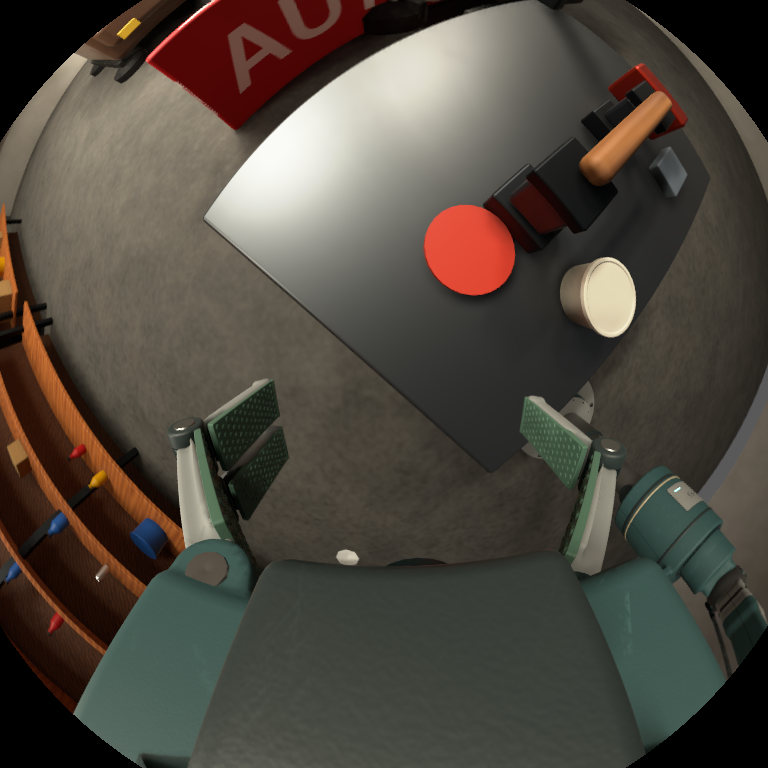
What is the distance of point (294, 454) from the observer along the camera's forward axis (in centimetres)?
151.5

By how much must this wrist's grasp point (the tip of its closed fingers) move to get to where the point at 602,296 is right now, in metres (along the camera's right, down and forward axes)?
(0.287, -0.143, 0.103)

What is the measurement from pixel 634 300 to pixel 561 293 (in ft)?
0.404

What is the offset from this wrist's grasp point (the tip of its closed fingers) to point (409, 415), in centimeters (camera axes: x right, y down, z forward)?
(12.0, 14.0, 123.0)

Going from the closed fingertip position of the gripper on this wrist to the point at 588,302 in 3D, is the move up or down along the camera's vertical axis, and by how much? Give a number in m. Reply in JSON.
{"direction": "up", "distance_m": 0.131}

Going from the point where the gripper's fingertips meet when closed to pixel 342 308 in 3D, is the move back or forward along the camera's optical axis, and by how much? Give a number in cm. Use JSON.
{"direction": "forward", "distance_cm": 19.9}

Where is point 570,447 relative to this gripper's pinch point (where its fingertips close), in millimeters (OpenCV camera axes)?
(81, 9, -62)

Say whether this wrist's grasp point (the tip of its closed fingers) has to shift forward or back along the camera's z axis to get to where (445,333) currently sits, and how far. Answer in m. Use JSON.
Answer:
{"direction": "forward", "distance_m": 0.205}

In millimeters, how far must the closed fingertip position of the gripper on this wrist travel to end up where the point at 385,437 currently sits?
1303

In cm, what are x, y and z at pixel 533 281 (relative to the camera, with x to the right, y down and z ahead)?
(22.3, -15.3, 34.6)

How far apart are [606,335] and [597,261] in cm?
10.4

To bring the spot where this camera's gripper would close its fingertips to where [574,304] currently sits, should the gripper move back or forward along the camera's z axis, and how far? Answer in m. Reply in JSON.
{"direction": "forward", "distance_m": 0.139}

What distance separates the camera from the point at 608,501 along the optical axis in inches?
2.88

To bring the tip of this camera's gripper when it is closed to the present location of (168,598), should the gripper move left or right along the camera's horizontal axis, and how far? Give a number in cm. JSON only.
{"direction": "left", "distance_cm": 5.0}

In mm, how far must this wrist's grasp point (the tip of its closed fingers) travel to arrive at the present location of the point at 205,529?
134

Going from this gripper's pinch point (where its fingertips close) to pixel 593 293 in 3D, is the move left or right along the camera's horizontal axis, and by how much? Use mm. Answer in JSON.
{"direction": "right", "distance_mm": 269}

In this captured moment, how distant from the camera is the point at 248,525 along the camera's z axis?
1.769 meters

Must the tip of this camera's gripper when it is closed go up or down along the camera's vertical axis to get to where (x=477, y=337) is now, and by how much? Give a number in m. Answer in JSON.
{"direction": "up", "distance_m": 0.091}

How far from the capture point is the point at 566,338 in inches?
14.54

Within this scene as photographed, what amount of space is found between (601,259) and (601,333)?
0.339 ft
